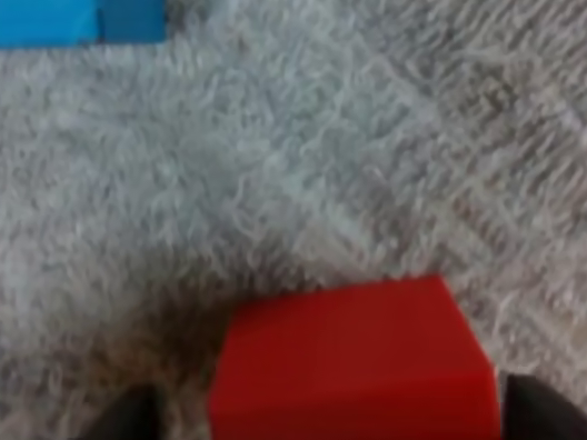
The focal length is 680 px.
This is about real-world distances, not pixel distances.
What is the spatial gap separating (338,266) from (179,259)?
0.102ft

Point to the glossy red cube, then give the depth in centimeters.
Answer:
[352,375], 10.0 centimeters

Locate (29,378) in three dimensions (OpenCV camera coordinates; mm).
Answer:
(-55, 33, 142)

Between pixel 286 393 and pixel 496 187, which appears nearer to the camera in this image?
pixel 286 393

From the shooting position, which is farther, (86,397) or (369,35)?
(86,397)

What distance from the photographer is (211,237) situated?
0.430 feet

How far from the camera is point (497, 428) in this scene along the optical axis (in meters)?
0.097

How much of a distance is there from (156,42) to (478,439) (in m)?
0.082

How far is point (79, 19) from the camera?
95mm

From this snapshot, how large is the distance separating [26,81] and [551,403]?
10.3 centimetres

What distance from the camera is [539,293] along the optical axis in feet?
0.440

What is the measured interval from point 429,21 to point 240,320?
6.2 centimetres

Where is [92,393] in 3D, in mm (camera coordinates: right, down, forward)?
(-42, 36, 143)

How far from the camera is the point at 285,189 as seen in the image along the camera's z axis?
5.00 inches

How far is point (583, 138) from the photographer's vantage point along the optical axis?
0.405 ft

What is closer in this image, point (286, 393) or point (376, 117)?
point (286, 393)

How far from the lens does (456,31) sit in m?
0.118

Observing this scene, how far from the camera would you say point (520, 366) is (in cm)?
13.9
